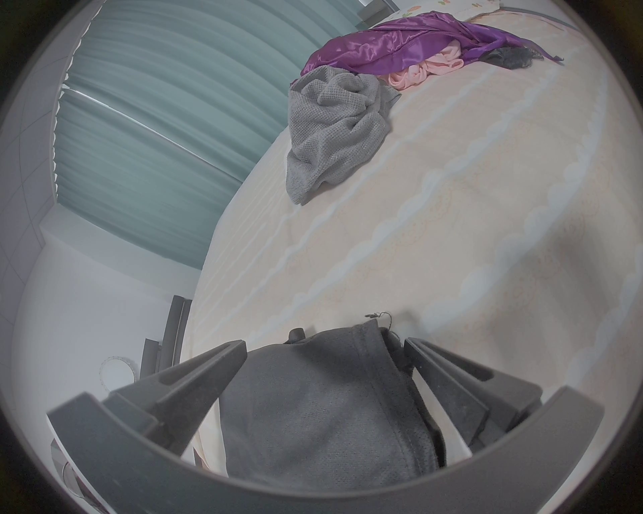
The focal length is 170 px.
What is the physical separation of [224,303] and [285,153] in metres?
0.494

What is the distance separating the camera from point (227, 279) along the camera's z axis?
42.6 cm

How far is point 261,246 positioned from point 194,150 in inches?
57.89

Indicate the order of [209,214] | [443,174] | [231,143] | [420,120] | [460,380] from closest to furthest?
[460,380] → [443,174] → [420,120] → [231,143] → [209,214]

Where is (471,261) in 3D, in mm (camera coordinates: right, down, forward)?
(90, 2, 84)

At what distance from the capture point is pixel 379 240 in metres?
0.139

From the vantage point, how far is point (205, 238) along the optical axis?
1824 mm

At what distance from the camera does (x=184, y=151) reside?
3.482 feet

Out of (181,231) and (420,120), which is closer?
(420,120)

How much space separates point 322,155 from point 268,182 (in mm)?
392

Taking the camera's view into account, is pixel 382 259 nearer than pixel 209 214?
Yes

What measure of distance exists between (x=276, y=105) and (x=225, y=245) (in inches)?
44.11

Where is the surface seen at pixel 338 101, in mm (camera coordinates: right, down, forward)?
(20, -179, 158)

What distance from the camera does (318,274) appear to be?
177 mm

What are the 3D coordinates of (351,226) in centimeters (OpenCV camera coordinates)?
(3.0, -3.1, 16.9)

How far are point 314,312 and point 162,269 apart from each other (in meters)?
2.678

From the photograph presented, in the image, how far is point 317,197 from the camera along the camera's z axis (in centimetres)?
23.8

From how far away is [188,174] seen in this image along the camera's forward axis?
122.2 centimetres

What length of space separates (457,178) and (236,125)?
4.971ft

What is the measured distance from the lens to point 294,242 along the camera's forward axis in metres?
0.236

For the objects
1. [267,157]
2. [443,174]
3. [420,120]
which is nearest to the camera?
[443,174]

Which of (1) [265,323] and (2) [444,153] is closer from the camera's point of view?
(2) [444,153]

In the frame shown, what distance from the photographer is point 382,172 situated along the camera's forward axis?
163mm
